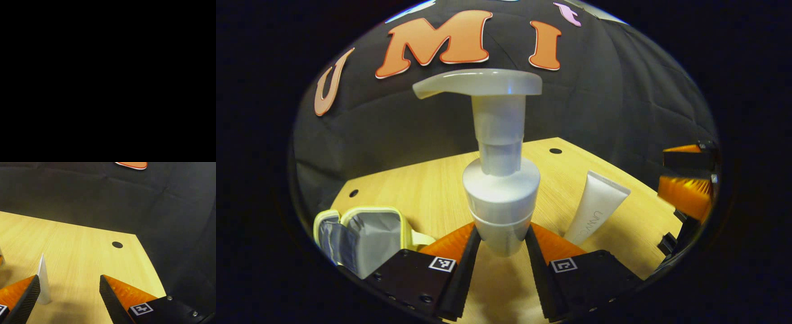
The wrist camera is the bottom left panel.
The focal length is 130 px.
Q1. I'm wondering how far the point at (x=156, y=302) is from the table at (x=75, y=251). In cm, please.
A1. 44.2

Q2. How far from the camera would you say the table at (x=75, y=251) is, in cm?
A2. 49.9

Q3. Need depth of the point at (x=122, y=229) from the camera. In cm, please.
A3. 70.4

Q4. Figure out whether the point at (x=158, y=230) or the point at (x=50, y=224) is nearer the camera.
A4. point at (x=50, y=224)

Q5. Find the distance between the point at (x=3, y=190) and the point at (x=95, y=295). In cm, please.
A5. 69.7

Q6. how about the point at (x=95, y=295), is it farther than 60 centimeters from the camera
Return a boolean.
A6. False

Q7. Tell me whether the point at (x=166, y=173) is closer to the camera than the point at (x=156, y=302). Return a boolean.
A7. False

